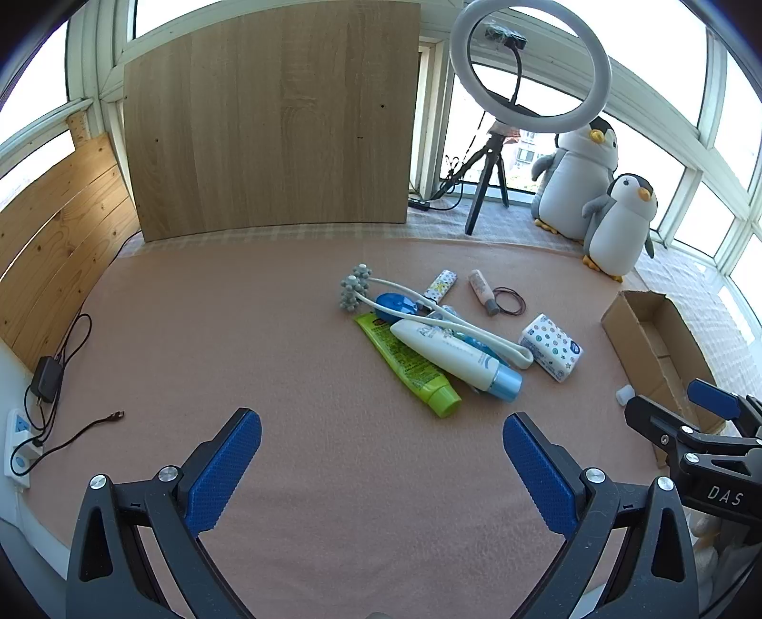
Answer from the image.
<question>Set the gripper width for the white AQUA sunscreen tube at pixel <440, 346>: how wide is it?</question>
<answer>Probably around 3.5 centimeters.</answer>
